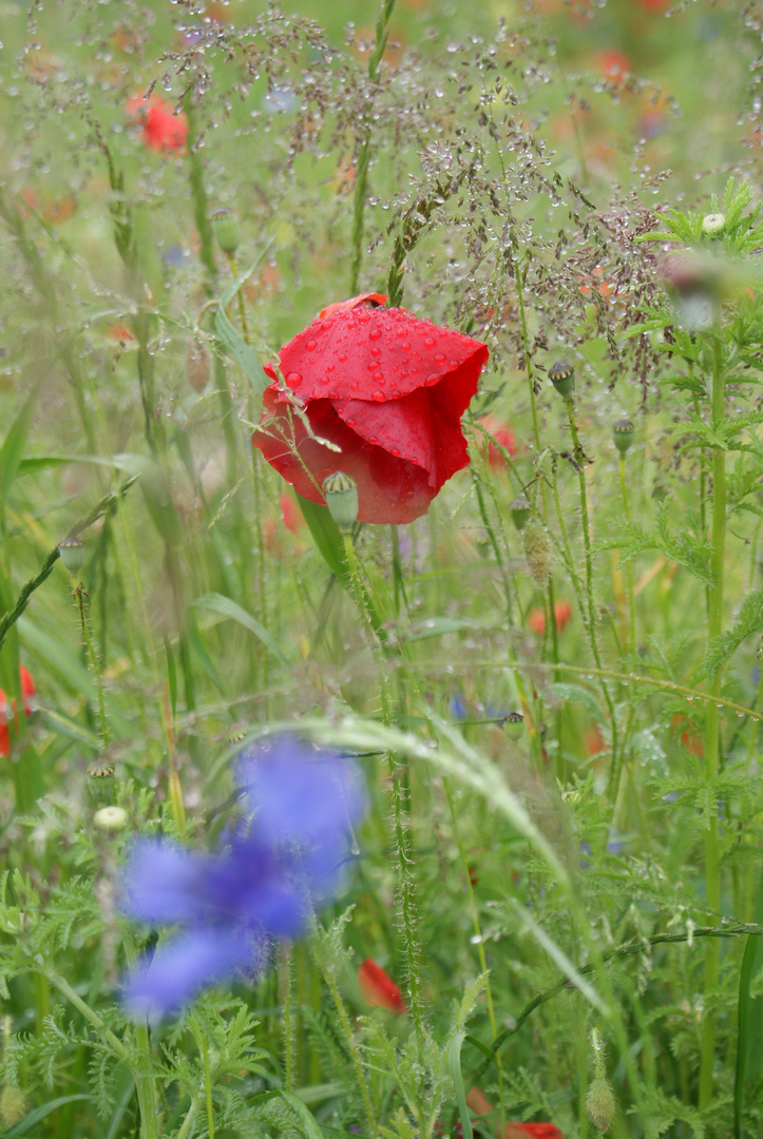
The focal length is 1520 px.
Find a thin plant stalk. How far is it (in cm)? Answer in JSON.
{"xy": [710, 734], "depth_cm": 43.2}
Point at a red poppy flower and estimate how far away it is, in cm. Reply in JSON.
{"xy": [370, 408], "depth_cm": 39.6}
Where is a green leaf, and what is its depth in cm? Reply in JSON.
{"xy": [235, 336], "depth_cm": 43.9}
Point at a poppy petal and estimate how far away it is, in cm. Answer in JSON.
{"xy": [379, 358], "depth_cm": 39.2}
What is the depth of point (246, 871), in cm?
36.6
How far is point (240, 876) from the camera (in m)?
0.364
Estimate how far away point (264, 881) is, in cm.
36.6
